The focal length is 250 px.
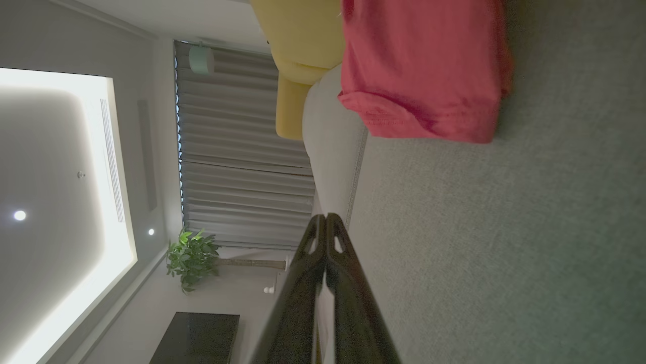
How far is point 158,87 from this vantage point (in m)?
3.213

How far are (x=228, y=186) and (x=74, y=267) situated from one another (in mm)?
1980

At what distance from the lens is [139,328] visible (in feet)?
8.407

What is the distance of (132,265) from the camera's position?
3.125m

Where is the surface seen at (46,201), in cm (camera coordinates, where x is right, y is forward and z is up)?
(-241.9, 205.3, -0.1)

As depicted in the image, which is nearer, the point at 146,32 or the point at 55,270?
the point at 55,270

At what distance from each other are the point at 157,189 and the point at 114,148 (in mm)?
1007

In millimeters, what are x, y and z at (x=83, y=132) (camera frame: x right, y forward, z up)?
(-2372, 2360, 688)

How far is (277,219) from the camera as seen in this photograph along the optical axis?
4.097m

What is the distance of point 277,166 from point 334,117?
315.5 cm

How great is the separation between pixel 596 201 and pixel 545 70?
67 millimetres

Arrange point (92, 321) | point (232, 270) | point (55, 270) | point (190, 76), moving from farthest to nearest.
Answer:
1. point (232, 270)
2. point (190, 76)
3. point (92, 321)
4. point (55, 270)

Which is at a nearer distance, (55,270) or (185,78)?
(55,270)

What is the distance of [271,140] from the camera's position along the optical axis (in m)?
3.644

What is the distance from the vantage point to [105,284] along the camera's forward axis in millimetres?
2701

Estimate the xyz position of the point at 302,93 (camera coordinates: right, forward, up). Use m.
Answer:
(-0.225, 2.604, 1.136)

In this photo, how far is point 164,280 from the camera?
3284 millimetres

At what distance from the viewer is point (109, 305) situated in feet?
8.833

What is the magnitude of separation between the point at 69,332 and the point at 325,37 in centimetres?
319.6

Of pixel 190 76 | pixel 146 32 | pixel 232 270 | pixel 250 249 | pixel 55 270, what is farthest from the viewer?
pixel 250 249

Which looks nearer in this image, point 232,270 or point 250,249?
point 232,270

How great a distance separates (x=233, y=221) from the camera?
4031 mm

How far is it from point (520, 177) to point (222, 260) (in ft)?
12.591
